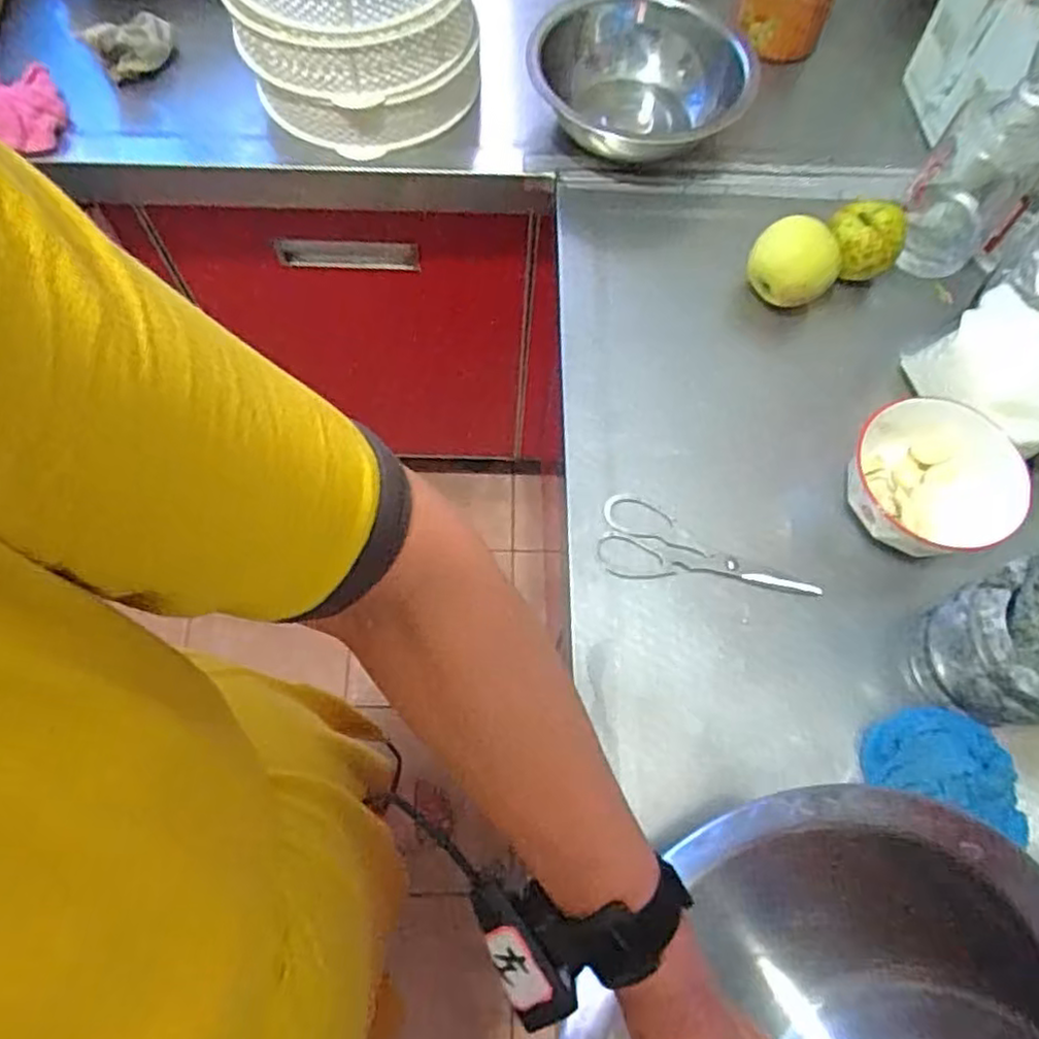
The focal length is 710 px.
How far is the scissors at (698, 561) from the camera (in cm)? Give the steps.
Opposite edges: (610, 497), (816, 598)
Actual size across the view ≈ 18.2 cm
Size in the image = √((816 − 610)² + (598 − 497)²) = 229 px
Distance from the camera = focal length × actual size / size in the image = 710 × 18.2 / 229 = 56.4 cm
